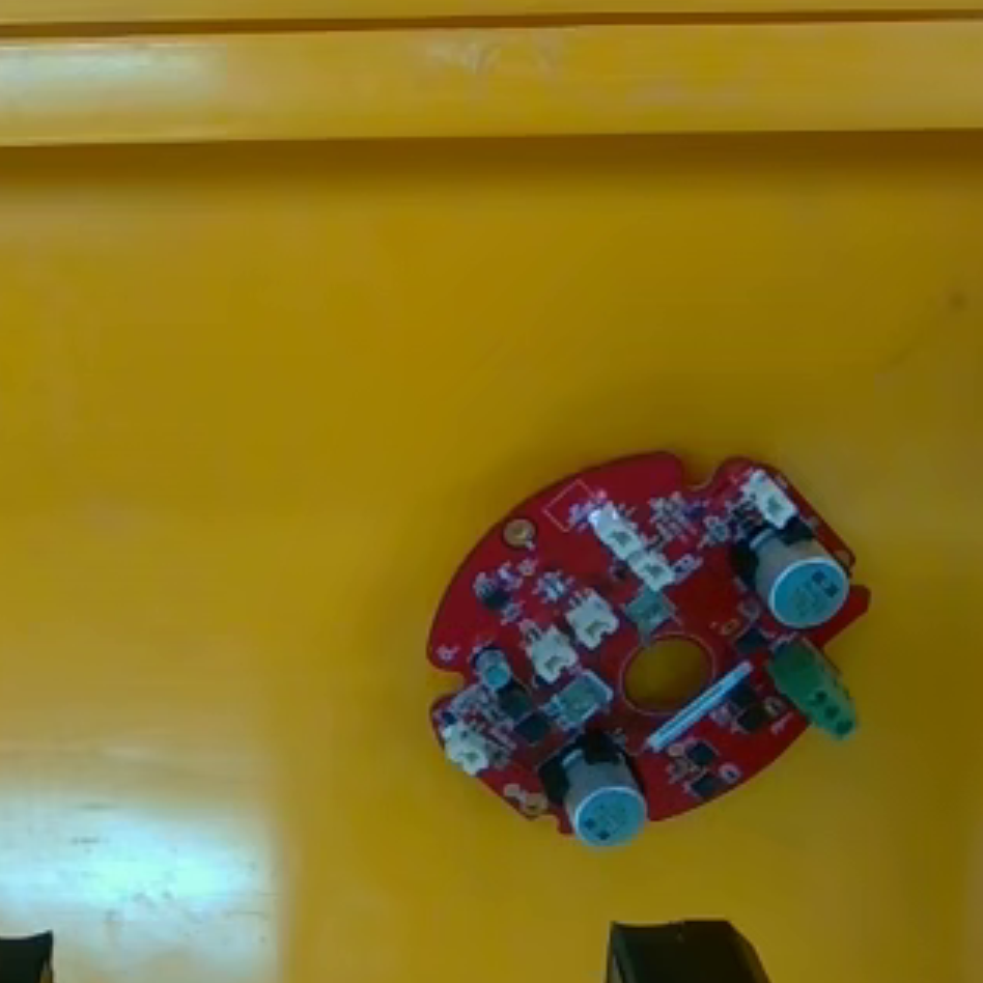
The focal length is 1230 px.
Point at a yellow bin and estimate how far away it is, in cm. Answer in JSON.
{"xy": [125, 88], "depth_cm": 17.5}
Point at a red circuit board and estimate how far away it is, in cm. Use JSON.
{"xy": [545, 580], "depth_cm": 24.7}
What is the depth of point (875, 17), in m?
0.171
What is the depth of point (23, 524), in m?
0.260
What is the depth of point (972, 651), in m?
0.266
